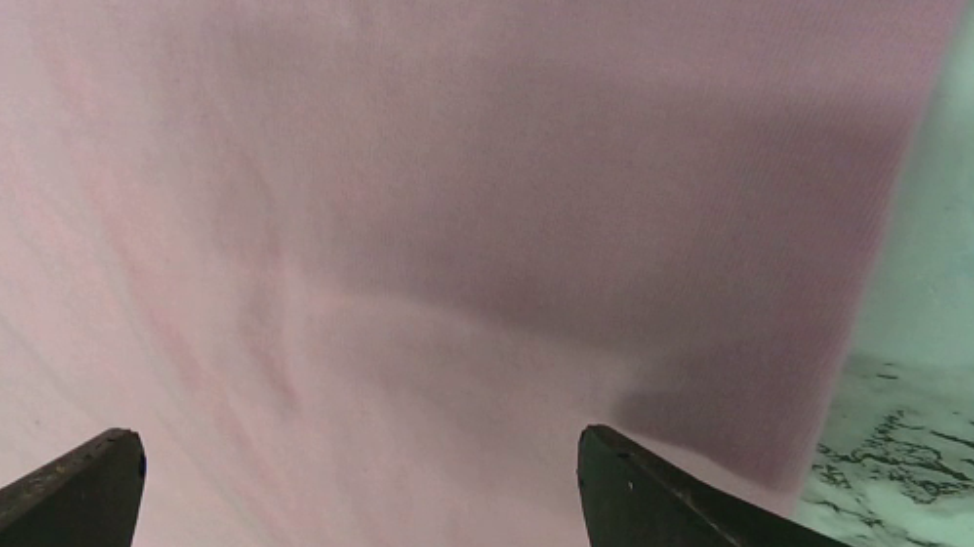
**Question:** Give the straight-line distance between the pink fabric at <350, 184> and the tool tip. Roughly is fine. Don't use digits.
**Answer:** Five centimetres.

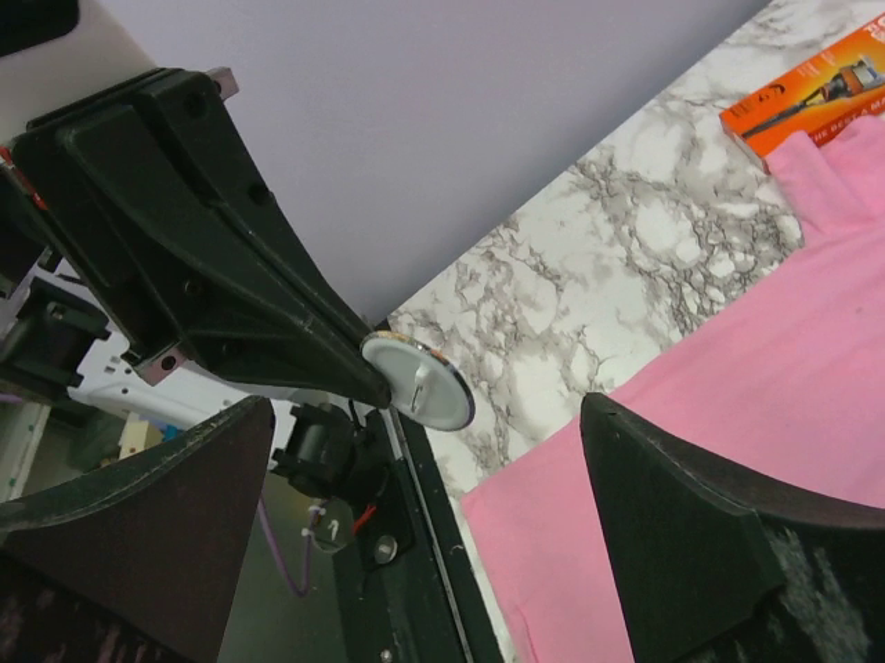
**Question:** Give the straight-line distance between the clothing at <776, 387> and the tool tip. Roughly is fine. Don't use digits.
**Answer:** Forty centimetres.

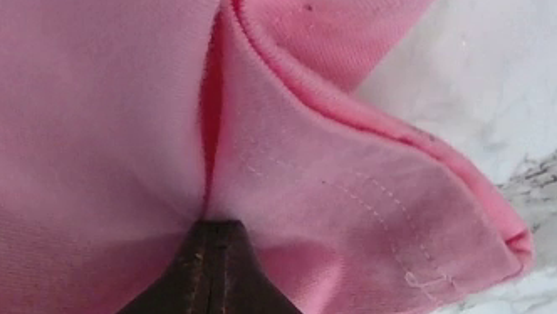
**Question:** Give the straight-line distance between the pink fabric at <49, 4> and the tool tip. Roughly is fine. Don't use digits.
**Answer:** Seven centimetres.

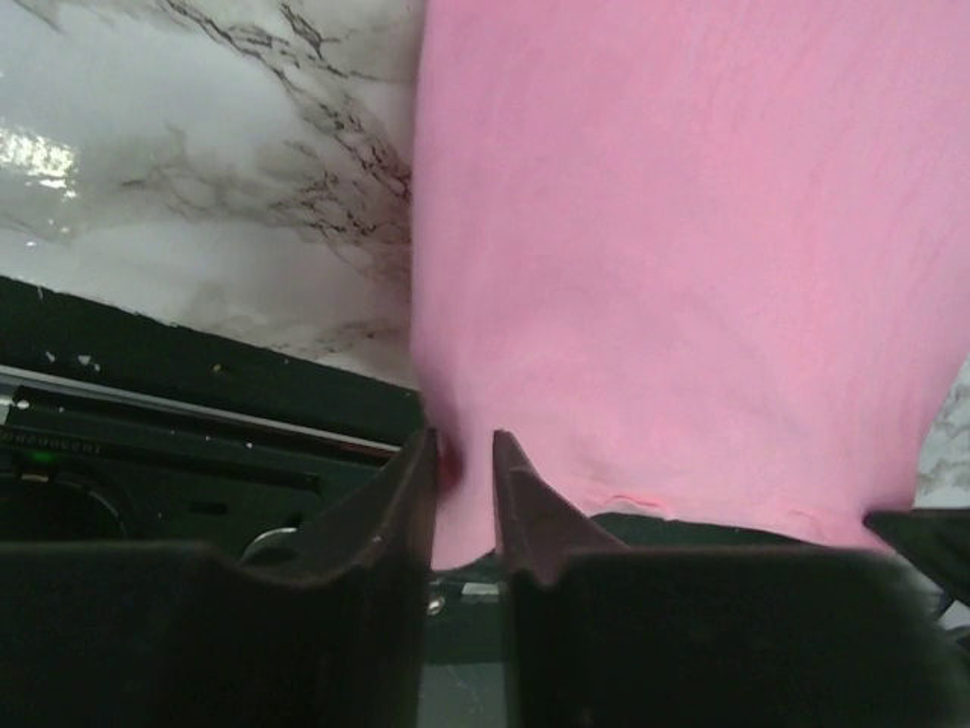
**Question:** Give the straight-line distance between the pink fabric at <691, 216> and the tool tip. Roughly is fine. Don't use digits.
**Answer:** Sixteen centimetres.

